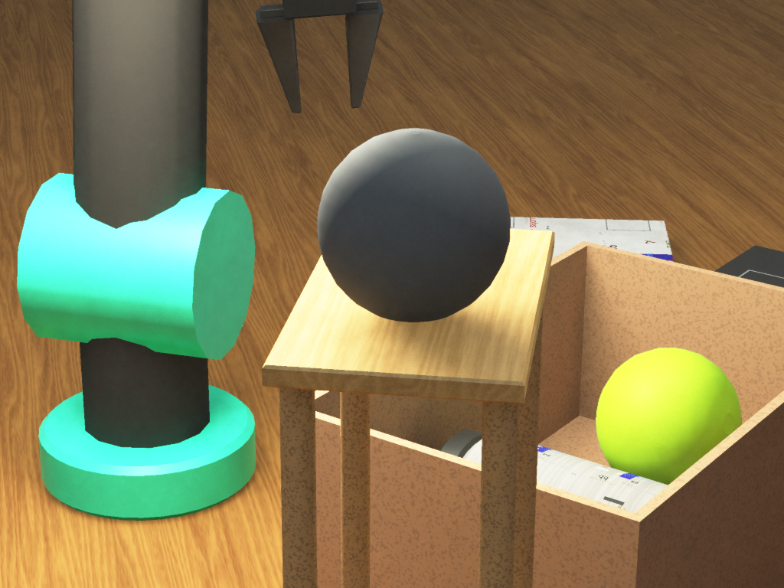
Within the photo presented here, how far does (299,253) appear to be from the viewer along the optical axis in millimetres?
1463

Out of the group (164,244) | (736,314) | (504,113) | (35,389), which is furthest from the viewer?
(504,113)

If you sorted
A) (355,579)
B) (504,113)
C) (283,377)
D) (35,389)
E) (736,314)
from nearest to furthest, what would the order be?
(283,377), (355,579), (736,314), (35,389), (504,113)

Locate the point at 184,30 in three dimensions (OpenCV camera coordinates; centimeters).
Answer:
(-11.3, -14.4, 100.1)

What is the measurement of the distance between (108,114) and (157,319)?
0.12m

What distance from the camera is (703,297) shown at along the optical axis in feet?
3.61

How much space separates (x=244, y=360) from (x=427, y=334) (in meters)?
0.65

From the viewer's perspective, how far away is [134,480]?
104.1 centimetres

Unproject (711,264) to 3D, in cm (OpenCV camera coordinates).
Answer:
(25.2, -2.3, 144.4)

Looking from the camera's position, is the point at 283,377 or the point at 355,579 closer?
the point at 283,377

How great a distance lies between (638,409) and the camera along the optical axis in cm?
96.5

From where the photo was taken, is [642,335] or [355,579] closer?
[355,579]

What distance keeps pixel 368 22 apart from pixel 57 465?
43.2 centimetres

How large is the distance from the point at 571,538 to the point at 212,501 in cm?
29.5

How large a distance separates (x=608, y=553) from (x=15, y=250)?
0.77 meters

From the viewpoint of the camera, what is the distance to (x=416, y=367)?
60.2cm

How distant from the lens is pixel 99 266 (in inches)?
39.96

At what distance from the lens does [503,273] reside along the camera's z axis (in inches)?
26.82

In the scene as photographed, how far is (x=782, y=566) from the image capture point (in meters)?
0.98

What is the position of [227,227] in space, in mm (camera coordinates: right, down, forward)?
(-94, -38, 1043)

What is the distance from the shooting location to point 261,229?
151.5 centimetres

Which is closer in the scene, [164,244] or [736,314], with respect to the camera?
[164,244]

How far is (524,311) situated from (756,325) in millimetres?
469
